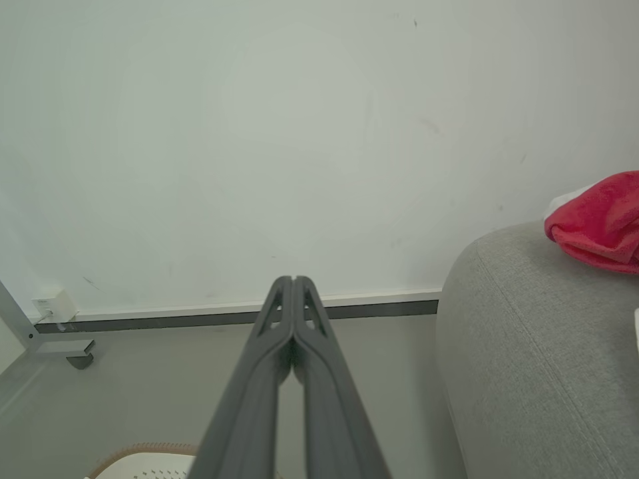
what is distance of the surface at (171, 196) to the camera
71.2 centimeters

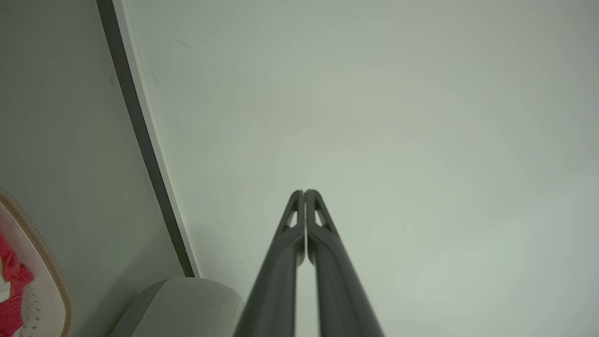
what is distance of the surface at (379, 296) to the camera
96.4 centimeters

